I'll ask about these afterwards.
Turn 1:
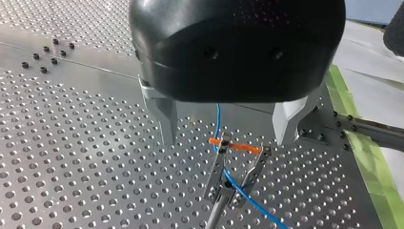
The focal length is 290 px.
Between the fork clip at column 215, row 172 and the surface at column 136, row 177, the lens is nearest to the fork clip at column 215, row 172.
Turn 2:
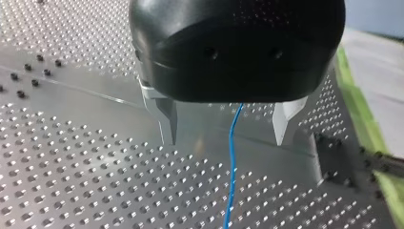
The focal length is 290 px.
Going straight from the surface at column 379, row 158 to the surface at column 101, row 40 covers 52.0 cm.
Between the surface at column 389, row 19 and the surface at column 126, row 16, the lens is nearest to the surface at column 126, row 16.
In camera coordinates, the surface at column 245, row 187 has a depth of 35.5 cm.
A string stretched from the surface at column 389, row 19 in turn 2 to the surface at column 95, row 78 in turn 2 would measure 104.8 cm.
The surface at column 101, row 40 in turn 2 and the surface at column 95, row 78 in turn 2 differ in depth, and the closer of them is the surface at column 95, row 78 in turn 2.
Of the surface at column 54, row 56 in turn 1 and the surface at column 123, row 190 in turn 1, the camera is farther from the surface at column 54, row 56 in turn 1.
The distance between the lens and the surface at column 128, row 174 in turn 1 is 34.9 cm.
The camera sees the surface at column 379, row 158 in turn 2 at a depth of 45.7 cm.
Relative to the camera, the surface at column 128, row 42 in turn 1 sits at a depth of 58.5 cm.
